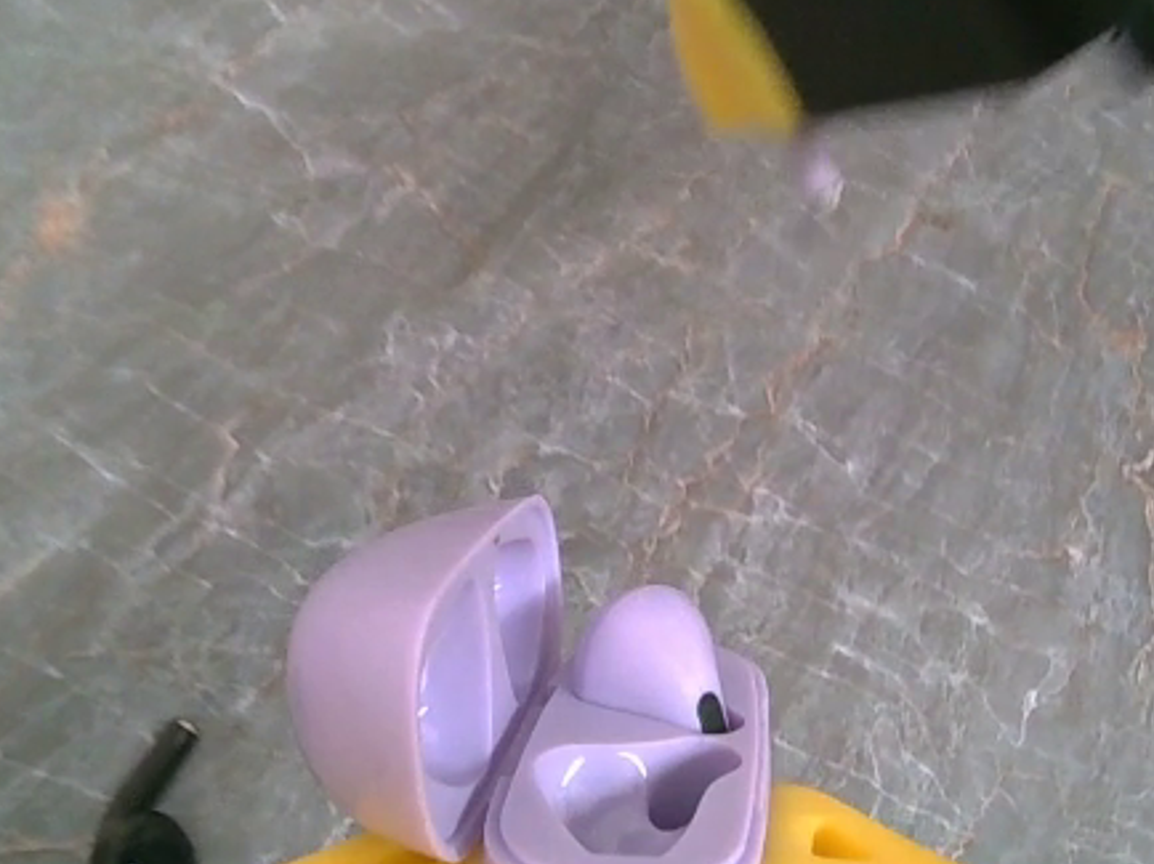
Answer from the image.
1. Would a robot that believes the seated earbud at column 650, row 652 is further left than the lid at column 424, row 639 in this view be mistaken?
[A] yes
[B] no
[A]
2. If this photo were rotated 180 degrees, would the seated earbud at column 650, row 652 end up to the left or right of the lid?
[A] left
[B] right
[A]
